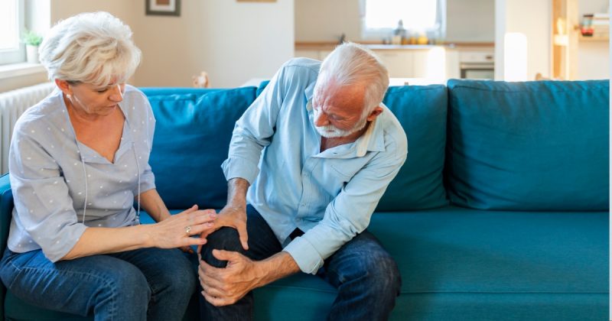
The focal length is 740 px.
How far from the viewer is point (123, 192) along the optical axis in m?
2.05

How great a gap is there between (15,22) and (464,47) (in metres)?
5.32

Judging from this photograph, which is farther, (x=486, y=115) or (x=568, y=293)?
(x=486, y=115)

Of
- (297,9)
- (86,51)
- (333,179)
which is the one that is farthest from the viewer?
(297,9)

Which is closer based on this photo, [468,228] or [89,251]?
[89,251]

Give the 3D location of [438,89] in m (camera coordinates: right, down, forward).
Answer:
(0.47, -0.25, 2.62)

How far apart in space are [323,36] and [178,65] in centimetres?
275

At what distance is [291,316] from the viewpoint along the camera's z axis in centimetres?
199

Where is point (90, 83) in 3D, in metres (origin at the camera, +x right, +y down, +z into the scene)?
(-0.52, -0.19, 1.80)

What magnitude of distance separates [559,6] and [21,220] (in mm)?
5159

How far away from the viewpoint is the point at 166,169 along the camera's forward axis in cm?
252

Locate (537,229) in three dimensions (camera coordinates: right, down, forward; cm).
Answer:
(74, 22, 238)

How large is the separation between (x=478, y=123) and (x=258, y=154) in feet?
2.75

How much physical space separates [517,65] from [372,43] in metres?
2.47

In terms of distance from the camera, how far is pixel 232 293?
1871 millimetres

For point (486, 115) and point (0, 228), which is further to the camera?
point (486, 115)

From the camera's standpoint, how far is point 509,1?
240 inches

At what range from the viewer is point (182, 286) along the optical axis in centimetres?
189

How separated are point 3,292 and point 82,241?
0.35 meters

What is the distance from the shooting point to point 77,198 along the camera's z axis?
193cm

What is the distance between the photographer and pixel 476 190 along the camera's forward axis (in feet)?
8.54

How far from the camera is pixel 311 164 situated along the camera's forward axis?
7.04 ft

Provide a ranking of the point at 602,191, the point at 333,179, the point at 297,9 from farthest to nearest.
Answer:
the point at 297,9
the point at 602,191
the point at 333,179
